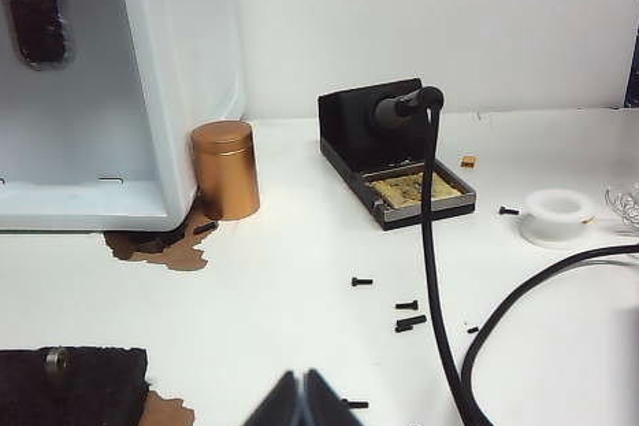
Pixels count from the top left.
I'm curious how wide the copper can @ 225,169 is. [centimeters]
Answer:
4.4
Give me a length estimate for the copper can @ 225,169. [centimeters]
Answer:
7.3
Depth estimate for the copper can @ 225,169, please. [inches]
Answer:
18.0
